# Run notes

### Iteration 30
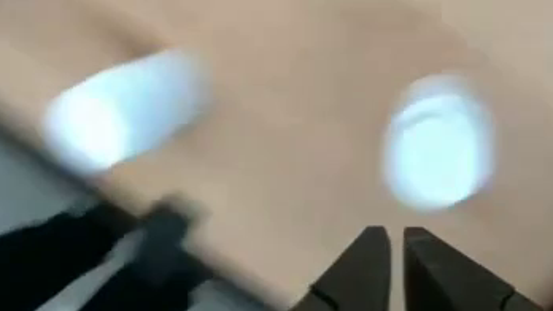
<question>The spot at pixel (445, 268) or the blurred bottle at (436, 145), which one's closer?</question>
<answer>The spot at pixel (445, 268)</answer>
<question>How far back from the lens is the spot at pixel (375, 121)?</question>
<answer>25.7 centimeters</answer>
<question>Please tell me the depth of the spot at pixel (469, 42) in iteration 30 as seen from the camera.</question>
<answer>23.1 centimeters</answer>

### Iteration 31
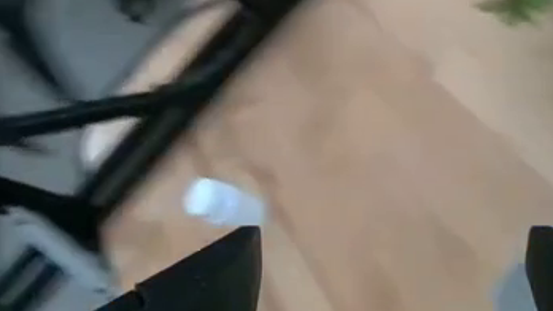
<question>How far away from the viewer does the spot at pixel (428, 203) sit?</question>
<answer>40.0 centimeters</answer>
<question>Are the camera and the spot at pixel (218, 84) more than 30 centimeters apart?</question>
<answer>Yep</answer>
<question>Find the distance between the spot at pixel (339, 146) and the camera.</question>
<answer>48.2 centimeters</answer>
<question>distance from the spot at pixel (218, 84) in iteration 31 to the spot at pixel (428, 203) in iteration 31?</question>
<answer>31.7 centimeters</answer>

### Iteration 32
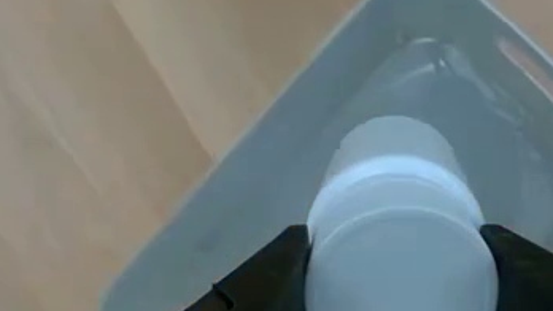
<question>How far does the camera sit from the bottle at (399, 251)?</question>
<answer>8.7 centimeters</answer>
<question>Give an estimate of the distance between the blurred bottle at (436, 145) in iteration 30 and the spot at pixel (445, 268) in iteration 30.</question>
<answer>18.1 centimeters</answer>
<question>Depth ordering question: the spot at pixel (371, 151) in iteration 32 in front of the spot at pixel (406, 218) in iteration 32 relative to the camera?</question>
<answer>Nope</answer>
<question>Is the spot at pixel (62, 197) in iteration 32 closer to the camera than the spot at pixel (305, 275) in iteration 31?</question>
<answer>Yep</answer>
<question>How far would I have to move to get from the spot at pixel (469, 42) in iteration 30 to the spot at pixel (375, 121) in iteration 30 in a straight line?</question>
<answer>5.9 centimeters</answer>
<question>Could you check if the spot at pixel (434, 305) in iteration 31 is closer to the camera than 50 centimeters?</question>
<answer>Yep</answer>
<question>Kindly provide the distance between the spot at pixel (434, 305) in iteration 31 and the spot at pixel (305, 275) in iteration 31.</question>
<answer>12.5 centimeters</answer>
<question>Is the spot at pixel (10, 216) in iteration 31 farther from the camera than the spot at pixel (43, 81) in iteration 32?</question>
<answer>Yep</answer>
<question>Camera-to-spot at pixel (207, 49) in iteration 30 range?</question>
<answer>26.8 centimeters</answer>
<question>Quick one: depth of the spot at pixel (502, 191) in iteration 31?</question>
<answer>36.4 centimeters</answer>
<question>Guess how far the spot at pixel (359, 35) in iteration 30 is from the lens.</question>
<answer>24.4 centimeters</answer>
